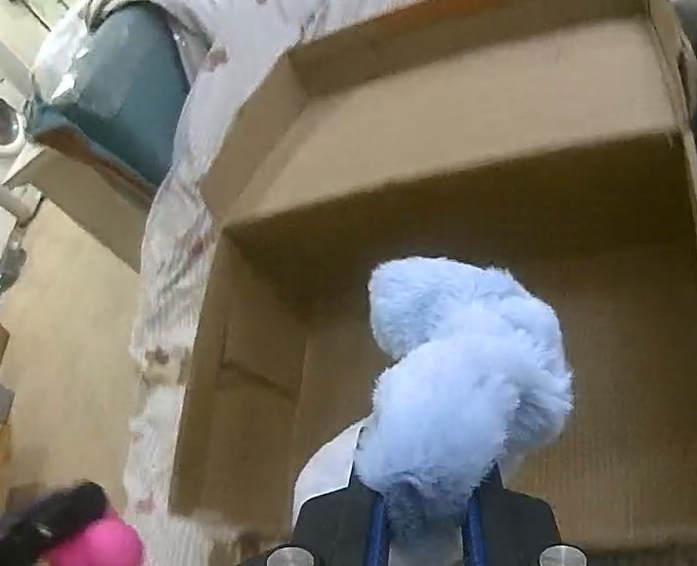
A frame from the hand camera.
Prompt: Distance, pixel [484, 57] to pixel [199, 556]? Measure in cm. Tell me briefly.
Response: My estimate is 41.3 cm.

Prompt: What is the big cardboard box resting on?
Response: It is resting on a whitish cloth with reddish and brown marks.

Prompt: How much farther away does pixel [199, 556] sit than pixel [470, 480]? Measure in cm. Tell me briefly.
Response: 29.8 cm.

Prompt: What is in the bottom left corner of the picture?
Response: A bright pink rounded object with a black part is there.

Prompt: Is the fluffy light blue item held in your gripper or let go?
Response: Held in the gripper

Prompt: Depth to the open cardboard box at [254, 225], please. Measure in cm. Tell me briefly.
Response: Around 37.2 cm.

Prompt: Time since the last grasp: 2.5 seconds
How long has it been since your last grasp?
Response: It has been 2.5 seconds since my last grasp.

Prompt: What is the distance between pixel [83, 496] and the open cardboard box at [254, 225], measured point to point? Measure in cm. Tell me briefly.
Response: About 19.9 cm, straight-line.

